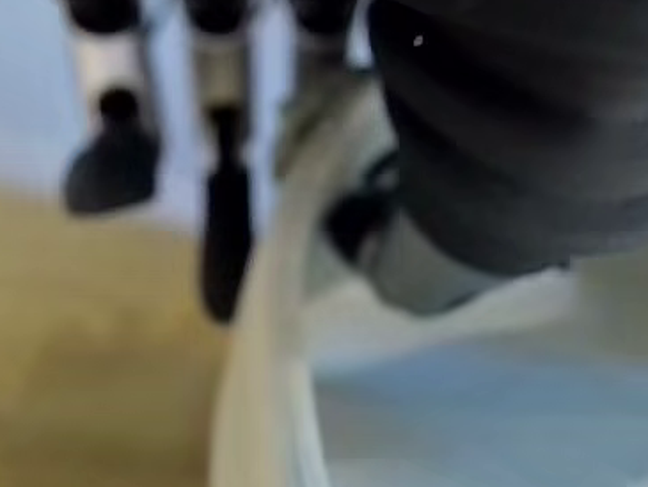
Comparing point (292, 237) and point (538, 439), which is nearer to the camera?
point (292, 237)

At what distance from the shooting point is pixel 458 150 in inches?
2.85

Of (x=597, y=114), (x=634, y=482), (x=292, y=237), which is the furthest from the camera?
(x=634, y=482)

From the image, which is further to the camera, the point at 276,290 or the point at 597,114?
the point at 276,290

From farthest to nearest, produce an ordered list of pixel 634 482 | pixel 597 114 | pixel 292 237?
pixel 634 482 → pixel 292 237 → pixel 597 114

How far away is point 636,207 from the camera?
0.231 ft

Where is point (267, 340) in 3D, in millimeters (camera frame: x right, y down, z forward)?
(-10, 17, 97)

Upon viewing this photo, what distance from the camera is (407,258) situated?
0.10 metres

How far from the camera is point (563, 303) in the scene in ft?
0.52

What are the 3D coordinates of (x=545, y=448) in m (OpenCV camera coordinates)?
(0.058, 0.053, 0.149)

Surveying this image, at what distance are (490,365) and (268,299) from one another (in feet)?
0.28

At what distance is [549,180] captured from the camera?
6.8 cm

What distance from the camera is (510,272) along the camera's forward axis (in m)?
0.09

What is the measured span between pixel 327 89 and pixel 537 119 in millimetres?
53

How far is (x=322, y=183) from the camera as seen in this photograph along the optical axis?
4.03 inches

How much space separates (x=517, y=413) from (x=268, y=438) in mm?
85

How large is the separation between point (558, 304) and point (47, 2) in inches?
7.96

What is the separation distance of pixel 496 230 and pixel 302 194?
3.6cm

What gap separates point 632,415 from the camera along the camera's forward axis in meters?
0.15

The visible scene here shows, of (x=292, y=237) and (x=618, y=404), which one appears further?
(x=618, y=404)

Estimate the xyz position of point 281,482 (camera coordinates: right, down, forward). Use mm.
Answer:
(-7, 40, 94)

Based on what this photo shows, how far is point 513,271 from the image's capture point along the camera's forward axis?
0.08m
